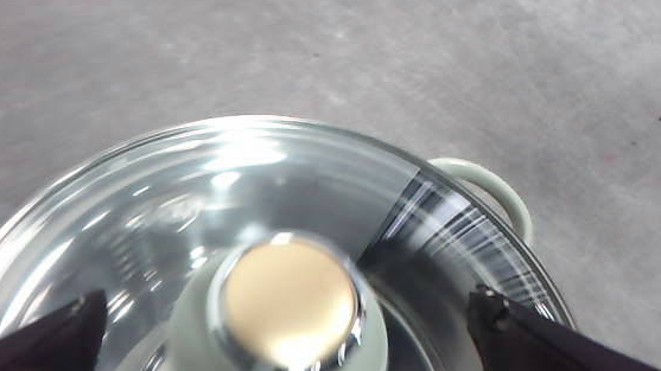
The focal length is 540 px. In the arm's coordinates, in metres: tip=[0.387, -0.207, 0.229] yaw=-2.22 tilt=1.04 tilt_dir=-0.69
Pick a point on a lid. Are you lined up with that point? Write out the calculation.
Lid: pixel (184, 206)
Where the gripper would land if it went straight down: (284, 342)
Offset right in the picture: about -0.045 m
Offset up in the picture: about 0.098 m
Picture right, in the arm's axes = (cos(yaw), sin(yaw)) = (cos(-2.22), sin(-2.22)) = (-0.605, -0.797)
Picture up, in the arm's axes = (-sin(yaw), cos(yaw)) = (0.797, -0.605)
Move = offset right * picture right + offset up * picture up = -0.045 * (-0.605, -0.797) + 0.098 * (0.797, -0.605) = (0.105, -0.023) m
Goal = tip + move = (0.387, -0.207) + (0.105, -0.023) = (0.492, -0.230) m
Length of the move = sqrt(0.105^2 + (-0.023)^2) = 0.107 m
Lined up (within 0.02 m)? 0.107 >= 0.02, so no
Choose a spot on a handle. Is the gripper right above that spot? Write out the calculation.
Handle: pixel (459, 168)
Where the gripper would land if it went straight down: (284, 342)
Offset right in the picture: about 0.098 m
Offset up in the picture: about 0.129 m
Picture right, in the arm's axes = (cos(yaw), sin(yaw)) = (cos(-2.22), sin(-2.22)) = (-0.605, -0.797)
Picture up, in the arm's axes = (-sin(yaw), cos(yaw)) = (0.797, -0.605)
Move = offset right * picture right + offset up * picture up = 0.098 * (-0.605, -0.797) + 0.129 * (0.797, -0.605) = (0.044, -0.156) m
Goal = tip + move = (0.387, -0.207) + (0.044, -0.156) = (0.431, -0.363) m
Length of the move = sqrt(0.044^2 + (-0.156)^2) = 0.162 m
Lined up (within 0.02 m)? 0.162 >= 0.02, so no
